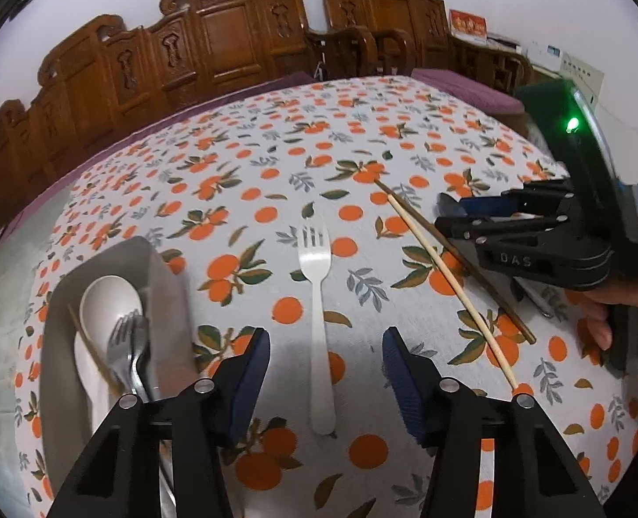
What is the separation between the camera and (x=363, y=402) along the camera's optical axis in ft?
0.455

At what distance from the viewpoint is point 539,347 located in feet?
0.455

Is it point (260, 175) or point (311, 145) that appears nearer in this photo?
point (260, 175)

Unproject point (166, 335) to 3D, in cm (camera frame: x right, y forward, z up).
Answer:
(-8.8, 13.3, -4.3)

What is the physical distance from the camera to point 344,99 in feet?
1.435

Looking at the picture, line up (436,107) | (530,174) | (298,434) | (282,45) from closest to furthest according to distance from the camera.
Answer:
1. (298,434)
2. (530,174)
3. (436,107)
4. (282,45)

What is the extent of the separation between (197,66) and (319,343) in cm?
122.1

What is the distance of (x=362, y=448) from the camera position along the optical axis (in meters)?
0.121

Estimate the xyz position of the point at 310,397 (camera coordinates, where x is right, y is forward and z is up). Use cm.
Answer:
(-0.6, 14.3, -8.1)

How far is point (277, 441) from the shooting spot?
12.7 cm

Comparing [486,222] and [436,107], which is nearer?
[486,222]

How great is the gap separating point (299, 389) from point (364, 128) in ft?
1.118

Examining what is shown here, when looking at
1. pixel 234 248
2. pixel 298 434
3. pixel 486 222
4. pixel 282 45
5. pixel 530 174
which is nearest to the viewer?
pixel 298 434

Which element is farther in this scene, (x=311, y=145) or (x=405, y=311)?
(x=311, y=145)

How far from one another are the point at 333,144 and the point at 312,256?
18.3cm

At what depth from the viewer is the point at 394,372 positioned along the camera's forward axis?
0.098 metres

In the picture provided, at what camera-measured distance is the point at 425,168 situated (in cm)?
27.5

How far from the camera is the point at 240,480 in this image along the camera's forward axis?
11.1 cm

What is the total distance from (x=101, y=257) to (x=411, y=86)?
2.105 feet

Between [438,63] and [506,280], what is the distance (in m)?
1.485

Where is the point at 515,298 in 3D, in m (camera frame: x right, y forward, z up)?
(0.150, 0.167, -0.029)

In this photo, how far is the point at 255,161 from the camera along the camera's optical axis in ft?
1.022

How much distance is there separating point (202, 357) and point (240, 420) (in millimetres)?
108
